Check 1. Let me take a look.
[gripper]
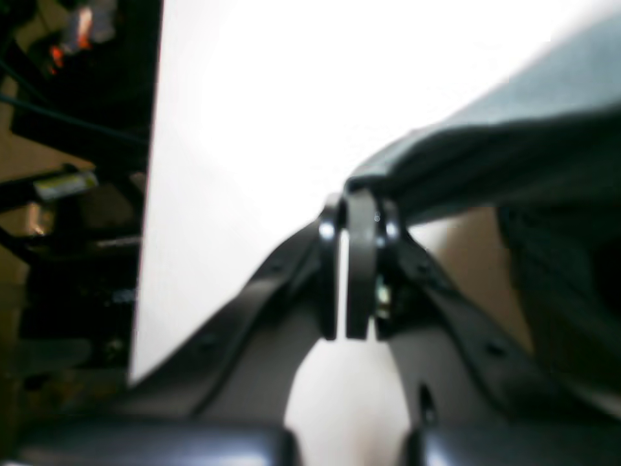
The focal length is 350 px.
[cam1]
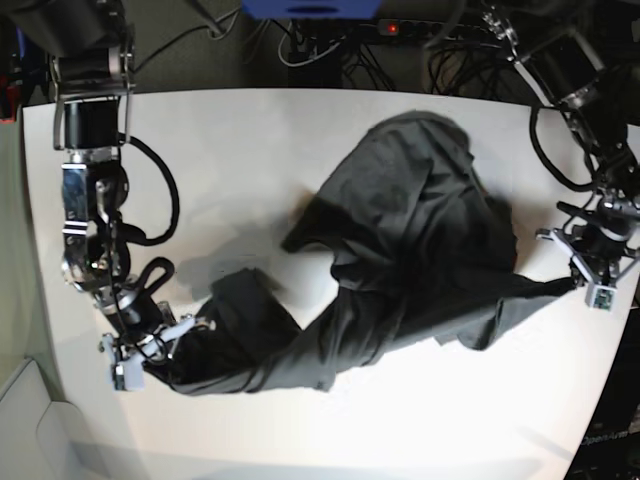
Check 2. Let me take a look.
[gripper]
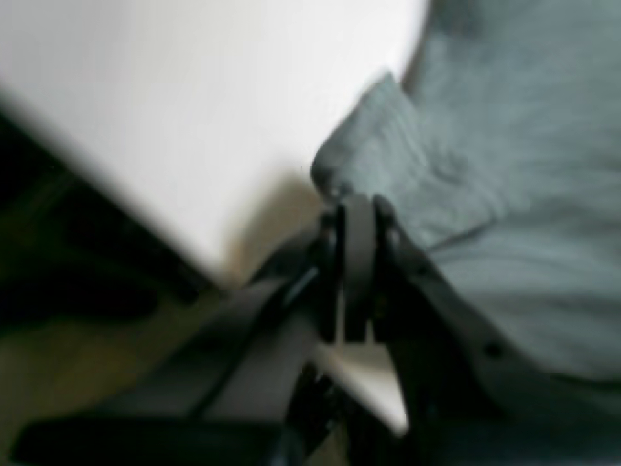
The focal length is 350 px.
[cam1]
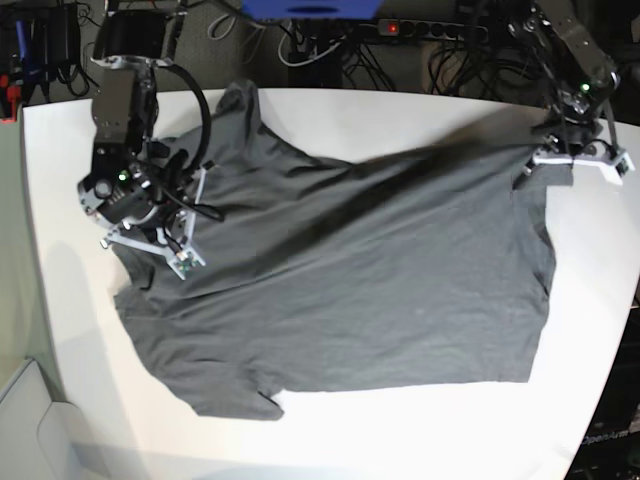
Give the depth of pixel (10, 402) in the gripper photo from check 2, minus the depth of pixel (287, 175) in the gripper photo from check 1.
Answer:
0.646 m
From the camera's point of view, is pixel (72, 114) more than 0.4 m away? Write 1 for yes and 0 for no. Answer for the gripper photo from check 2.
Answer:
0
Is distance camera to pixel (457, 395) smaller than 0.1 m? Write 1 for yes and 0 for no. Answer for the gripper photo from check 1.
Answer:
1
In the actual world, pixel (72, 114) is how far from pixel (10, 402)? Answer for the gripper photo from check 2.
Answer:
1.061 m
